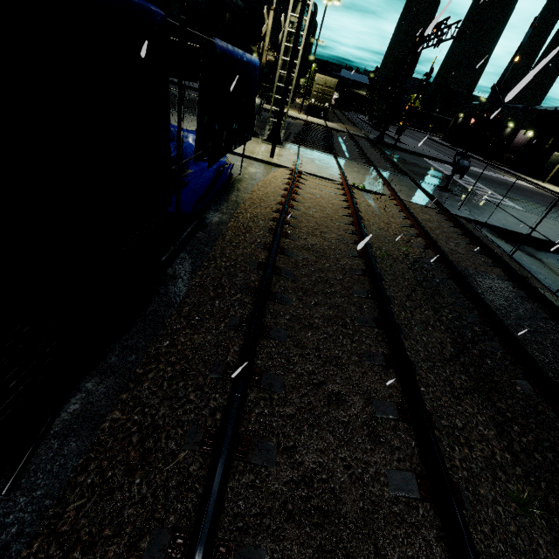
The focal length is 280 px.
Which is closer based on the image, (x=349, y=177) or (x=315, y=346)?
(x=315, y=346)

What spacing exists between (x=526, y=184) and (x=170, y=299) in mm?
42591

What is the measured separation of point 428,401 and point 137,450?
330 centimetres

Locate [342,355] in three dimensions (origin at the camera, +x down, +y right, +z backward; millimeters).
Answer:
(1047, 868, -3830)

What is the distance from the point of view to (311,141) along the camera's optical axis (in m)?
19.2

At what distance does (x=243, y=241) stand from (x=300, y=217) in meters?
2.24

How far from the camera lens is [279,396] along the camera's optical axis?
3.12 metres

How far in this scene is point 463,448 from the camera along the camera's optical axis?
3.15 meters

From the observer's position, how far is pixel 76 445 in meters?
2.45

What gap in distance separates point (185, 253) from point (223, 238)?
0.95 m

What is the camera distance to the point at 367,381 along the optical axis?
3578 millimetres

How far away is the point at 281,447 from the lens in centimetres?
269

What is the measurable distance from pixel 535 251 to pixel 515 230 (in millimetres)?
1187

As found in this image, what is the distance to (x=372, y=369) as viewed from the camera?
12.3 feet

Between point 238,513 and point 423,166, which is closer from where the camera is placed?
point 238,513

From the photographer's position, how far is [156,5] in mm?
28422

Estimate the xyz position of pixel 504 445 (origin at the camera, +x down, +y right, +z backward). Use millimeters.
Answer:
(2039, 2771, -3443)

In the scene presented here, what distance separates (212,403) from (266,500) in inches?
38.3

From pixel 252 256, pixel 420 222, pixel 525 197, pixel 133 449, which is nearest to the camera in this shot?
pixel 133 449

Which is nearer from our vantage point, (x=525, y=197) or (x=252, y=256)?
(x=252, y=256)

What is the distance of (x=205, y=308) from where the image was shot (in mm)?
3994

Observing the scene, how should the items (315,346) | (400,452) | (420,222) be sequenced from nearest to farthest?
(400,452) → (315,346) → (420,222)

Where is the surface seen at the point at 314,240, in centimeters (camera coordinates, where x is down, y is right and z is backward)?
(-90, 80, -649)
